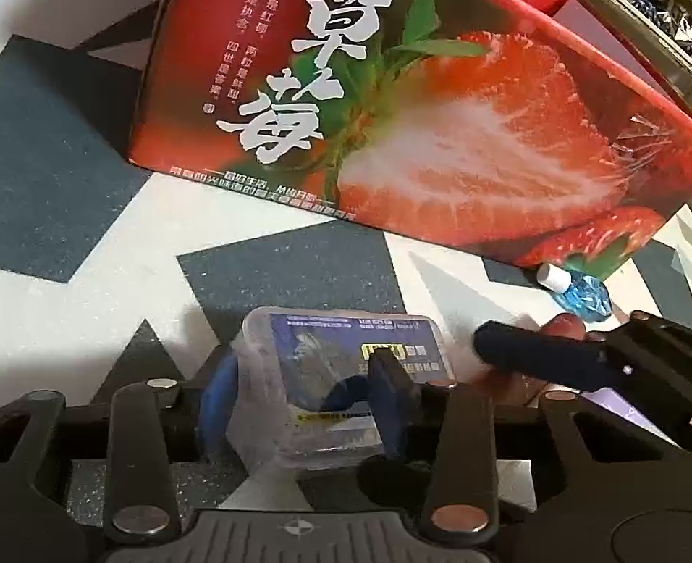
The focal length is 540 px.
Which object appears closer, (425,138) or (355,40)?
(355,40)

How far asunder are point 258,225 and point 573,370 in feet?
0.465

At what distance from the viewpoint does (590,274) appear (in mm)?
323

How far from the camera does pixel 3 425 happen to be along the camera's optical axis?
8.0 centimetres

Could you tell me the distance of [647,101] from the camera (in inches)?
8.49

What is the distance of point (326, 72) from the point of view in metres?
0.190

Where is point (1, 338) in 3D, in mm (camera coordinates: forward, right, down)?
(146, -108, 20)

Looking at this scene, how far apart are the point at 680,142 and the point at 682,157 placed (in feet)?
0.041

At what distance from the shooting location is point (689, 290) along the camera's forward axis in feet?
1.418

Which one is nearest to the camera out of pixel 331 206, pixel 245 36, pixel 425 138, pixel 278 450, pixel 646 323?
pixel 278 450

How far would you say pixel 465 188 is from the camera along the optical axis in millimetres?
248

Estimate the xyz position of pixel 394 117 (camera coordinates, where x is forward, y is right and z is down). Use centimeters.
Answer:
(21.0, 2.0, -6.5)

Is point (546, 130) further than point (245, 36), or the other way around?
point (546, 130)

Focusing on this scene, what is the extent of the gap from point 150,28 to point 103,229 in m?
0.165

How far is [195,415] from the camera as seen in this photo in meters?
0.099

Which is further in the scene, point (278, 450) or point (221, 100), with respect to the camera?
point (221, 100)

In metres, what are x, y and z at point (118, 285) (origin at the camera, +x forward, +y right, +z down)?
(0.180, -0.080, 0.002)

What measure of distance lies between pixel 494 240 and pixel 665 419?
14.3cm

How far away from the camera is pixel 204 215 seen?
0.716ft

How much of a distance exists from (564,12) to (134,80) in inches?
13.76

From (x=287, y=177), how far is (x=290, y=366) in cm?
10.5

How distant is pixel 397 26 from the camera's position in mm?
178

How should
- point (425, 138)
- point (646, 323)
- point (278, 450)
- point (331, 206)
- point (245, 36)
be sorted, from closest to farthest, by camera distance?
point (278, 450)
point (245, 36)
point (646, 323)
point (425, 138)
point (331, 206)
